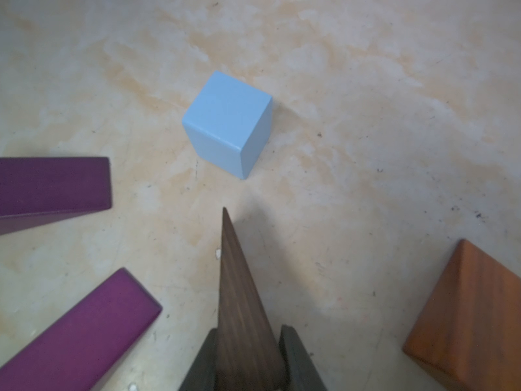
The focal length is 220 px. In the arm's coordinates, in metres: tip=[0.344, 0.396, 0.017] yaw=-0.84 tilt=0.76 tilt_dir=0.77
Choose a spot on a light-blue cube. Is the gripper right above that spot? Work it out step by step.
Light-blue cube: pixel (228, 123)
Going straight down, the gripper lands at: (255, 333)
Gap right in the image ≈ -0.011 m
Gap up in the image ≈ 0.079 m
Image right, in the arm's axes = (cos(yaw), sin(yaw)) = (cos(-0.84), sin(-0.84)) = (0.667, -0.745)
Image up, in the arm's axes = (-sin(yaw), cos(yaw)) = (0.745, 0.667)
Move = gap right · image right + gap up · image up = -0.011 · (0.667, -0.745) + 0.079 · (0.745, 0.667) = (0.052, 0.061) m
Target = tip + move = (0.344, 0.396) + (0.052, 0.061) = (0.396, 0.457) m
Length of the move = √(0.052² + 0.061²) = 0.080 m
Lined up (within 0.02 m)? 0.080 ≥ 0.02, so no
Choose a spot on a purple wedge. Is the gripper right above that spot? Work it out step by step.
Purple wedge: pixel (30, 193)
Going straight down, the gripper lands at: (255, 333)
Gap right in the image ≈ -0.101 m
Gap up in the image ≈ 0.055 m
Image right, in the arm's axes = (cos(yaw), sin(yaw)) = (cos(-0.84), sin(-0.84)) = (0.667, -0.745)
Image up, in the arm's axes = (-sin(yaw), cos(yaw)) = (0.745, 0.667)
Move = gap right · image right + gap up · image up = -0.101 · (0.667, -0.745) + 0.055 · (0.745, 0.667) = (-0.026, 0.112) m
Target = tip + move = (0.344, 0.396) + (-0.026, 0.112) = (0.318, 0.508) m
Length of the move = √((-0.026)² + 0.112²) = 0.115 m
Lined up (within 0.02 m)? 0.115 ≥ 0.02, so no
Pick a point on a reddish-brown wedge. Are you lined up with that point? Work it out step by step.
Reddish-brown wedge: pixel (473, 318)
Going straight down, the gripper lands at: (255, 333)
Gap right in the image ≈ 0.085 m
Gap up in the image ≈ 0.008 m
Image right, in the arm's axes = (cos(yaw), sin(yaw)) = (cos(-0.84), sin(-0.84)) = (0.667, -0.745)
Image up, in the arm's axes = (-sin(yaw), cos(yaw)) = (0.745, 0.667)
Move = gap right · image right + gap up · image up = 0.085 · (0.667, -0.745) + 0.008 · (0.745, 0.667) = (0.063, -0.058) m
Target = tip + move = (0.344, 0.396) + (0.063, -0.058) = (0.407, 0.338) m
Length of the move = √(0.063² + (-0.058)²) = 0.086 m
Lined up (within 0.02 m)? 0.086 ≥ 0.02, so no
